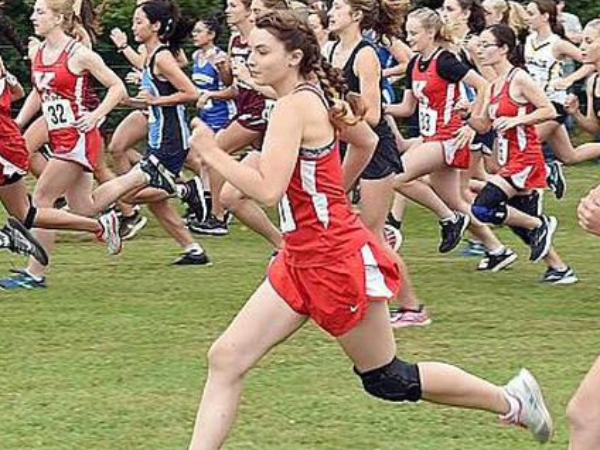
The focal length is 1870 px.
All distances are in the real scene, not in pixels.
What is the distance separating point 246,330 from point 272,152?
647 mm

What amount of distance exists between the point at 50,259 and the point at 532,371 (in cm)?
493

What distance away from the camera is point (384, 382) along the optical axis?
665 centimetres

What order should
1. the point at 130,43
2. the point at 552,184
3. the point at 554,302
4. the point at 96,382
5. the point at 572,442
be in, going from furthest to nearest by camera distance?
the point at 130,43 → the point at 552,184 → the point at 554,302 → the point at 96,382 → the point at 572,442

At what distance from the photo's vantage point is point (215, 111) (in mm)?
15790

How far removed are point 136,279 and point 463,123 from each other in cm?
251

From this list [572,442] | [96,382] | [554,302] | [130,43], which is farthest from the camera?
[130,43]

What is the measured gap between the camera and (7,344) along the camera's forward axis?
404 inches

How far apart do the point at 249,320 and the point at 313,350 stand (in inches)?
143

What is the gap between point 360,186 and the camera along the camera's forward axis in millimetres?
10736

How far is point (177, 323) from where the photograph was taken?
36.2 ft

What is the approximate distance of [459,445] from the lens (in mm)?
7819

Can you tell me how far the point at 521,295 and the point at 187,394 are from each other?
3.87 meters

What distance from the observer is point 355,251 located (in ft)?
21.4

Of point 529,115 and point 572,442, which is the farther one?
point 529,115

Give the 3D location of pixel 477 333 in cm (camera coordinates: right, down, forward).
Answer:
(102, 62, 1073)

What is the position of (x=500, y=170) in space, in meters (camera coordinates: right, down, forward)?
(1.40, -0.38, 13.03)

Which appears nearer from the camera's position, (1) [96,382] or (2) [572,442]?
(2) [572,442]

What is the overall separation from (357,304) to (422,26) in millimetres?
6498

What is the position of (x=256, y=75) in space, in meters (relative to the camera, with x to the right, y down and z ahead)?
(-0.15, -0.53, 6.62)

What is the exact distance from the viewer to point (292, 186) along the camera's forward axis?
21.4 ft

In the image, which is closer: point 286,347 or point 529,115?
point 286,347

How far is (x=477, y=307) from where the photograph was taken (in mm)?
11675
